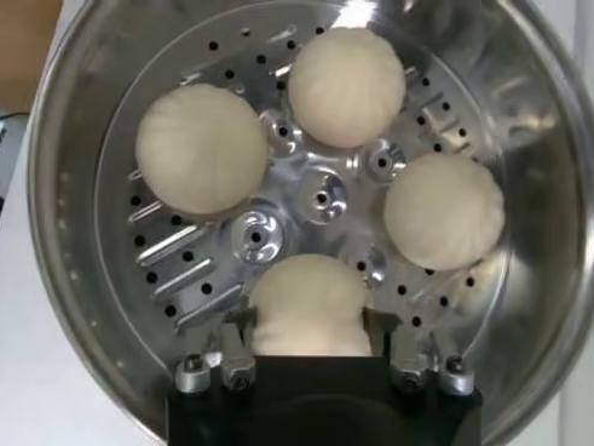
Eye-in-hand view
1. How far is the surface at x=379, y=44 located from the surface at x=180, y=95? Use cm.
12.3cm.
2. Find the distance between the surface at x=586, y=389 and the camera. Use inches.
17.1in.
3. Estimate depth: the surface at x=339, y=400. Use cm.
13.5cm.
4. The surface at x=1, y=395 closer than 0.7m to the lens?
Yes.
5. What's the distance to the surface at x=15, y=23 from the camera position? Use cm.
105.6cm.
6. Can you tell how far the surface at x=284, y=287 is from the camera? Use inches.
8.9in.
